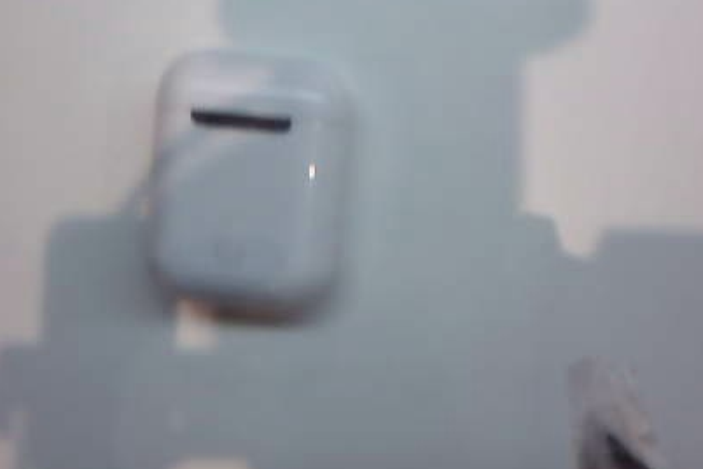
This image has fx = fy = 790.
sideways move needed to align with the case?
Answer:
Measured left/right from the fingertips, the case sits 1.2 cm to the left.
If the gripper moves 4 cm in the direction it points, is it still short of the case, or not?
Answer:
Yes
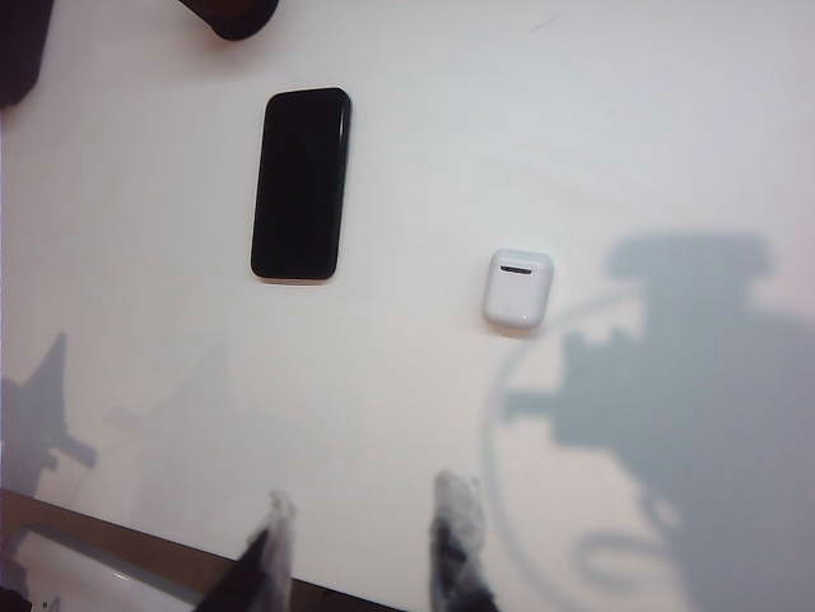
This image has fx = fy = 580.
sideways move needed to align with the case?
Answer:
Measured left/right from the fingertips, the case sits 7.4 cm to the right.
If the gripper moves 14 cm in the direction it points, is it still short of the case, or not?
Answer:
Yes
